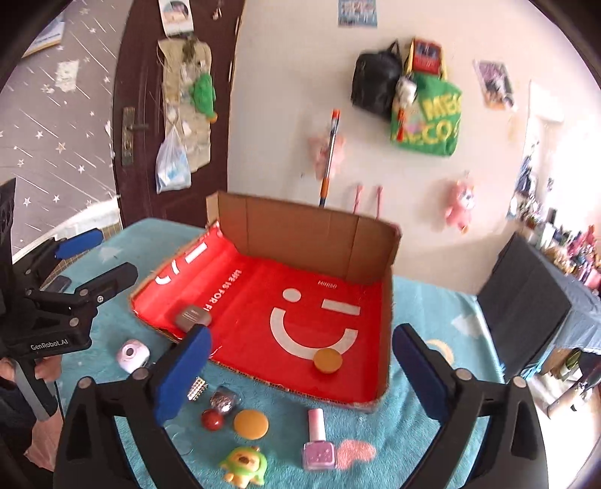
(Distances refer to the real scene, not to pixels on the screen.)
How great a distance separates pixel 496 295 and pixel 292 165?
4.669ft

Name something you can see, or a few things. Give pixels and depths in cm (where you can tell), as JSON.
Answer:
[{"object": "green duck toy", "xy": [244, 465]}, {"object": "orange disc", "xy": [328, 360], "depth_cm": 27.5}, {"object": "pink nail-polish bottle", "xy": [317, 442], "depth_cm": 18.5}]

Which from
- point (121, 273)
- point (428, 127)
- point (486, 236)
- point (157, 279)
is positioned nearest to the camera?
point (121, 273)

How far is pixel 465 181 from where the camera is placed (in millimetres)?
920

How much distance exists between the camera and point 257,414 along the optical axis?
0.21 metres

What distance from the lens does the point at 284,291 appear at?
403mm

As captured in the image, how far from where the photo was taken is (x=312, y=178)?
124.8 cm

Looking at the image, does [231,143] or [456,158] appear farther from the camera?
[231,143]

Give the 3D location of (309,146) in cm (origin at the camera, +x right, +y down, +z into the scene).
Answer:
(4.7, -62.4, 114.2)

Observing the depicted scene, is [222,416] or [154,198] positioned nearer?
[222,416]

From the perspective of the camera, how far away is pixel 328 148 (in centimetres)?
103.3

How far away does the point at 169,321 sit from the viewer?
309 millimetres

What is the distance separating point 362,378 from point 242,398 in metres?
0.15

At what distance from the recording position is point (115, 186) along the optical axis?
2.156 feet

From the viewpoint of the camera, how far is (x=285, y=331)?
0.33m

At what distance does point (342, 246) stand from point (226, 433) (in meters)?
0.35

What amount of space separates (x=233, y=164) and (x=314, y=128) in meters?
0.60

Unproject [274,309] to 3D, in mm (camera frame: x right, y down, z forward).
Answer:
(-44, 77, 365)
